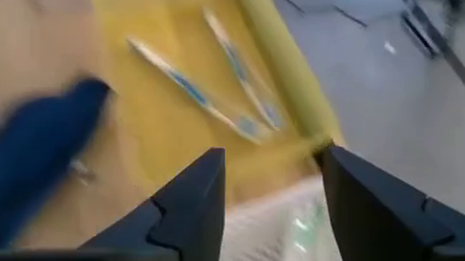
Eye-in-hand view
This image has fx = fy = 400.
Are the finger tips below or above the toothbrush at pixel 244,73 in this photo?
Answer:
The finger tips appear below the toothbrush at pixel 244,73 in the photo.
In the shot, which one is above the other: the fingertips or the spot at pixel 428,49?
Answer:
The spot at pixel 428,49 appears above the fingertips in the shot.
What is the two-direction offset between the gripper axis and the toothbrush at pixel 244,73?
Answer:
It's 1.0 centimetres to the left and 8.7 centimetres down in the gripper's frame.
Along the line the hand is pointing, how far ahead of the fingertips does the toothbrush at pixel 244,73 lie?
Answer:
That'd be 34.1 centimetres.
